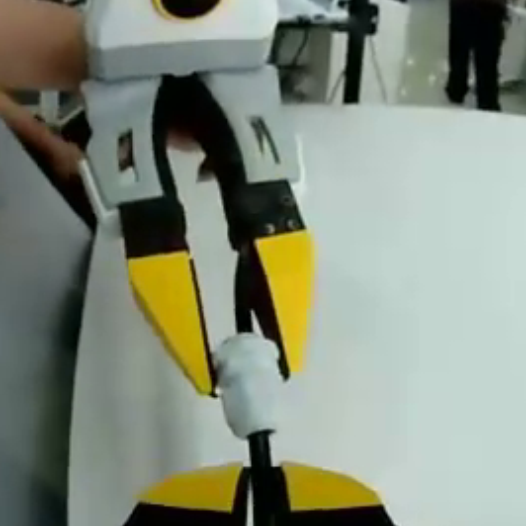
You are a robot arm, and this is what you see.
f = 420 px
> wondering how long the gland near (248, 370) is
Around 3cm
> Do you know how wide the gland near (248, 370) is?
Around 2cm
